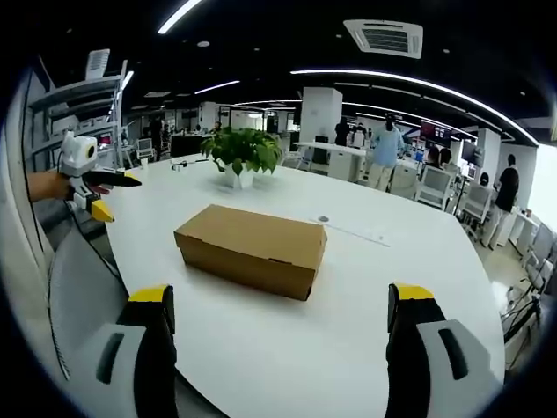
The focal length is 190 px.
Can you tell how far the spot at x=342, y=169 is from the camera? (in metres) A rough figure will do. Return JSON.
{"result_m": 3.1}

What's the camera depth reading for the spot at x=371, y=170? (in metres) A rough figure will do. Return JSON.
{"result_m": 2.6}

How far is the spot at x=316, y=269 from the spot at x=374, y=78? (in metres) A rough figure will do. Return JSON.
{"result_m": 5.1}

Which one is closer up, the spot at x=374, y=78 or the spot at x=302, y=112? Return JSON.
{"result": "spot at x=374, y=78"}

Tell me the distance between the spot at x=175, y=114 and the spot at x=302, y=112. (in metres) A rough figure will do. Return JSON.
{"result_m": 4.4}

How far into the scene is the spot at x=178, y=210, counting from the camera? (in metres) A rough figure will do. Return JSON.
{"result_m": 0.6}

